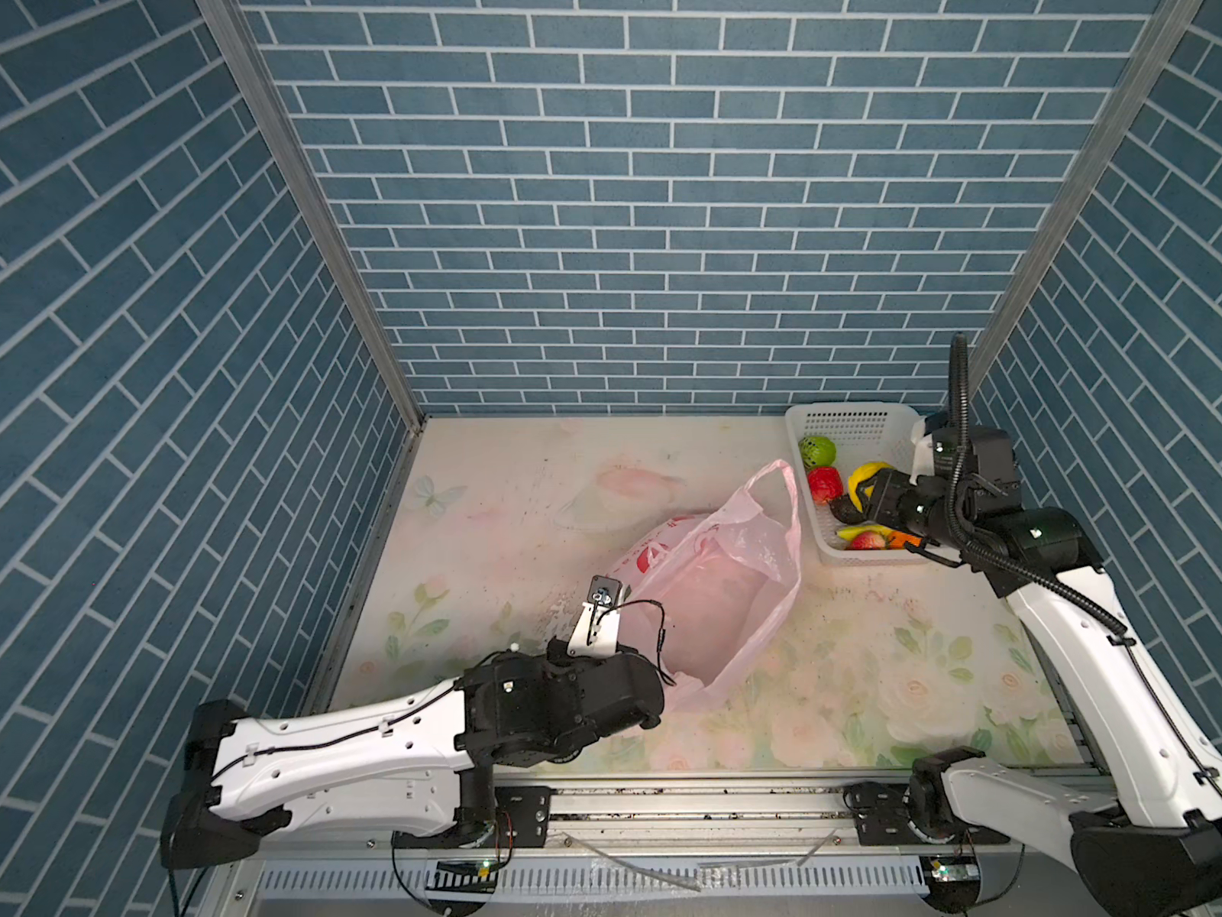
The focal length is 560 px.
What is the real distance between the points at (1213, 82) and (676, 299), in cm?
76.1
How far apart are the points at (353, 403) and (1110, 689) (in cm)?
114.7
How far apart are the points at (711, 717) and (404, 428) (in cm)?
90.4
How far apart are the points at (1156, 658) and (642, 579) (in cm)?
69.8
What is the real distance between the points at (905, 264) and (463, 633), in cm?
99.4
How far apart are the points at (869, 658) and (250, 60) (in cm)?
122.7
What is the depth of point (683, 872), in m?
0.717
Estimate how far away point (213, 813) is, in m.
0.410
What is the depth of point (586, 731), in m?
0.511
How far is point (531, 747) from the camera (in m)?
0.461
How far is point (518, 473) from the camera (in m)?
1.147
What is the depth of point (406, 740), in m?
0.444
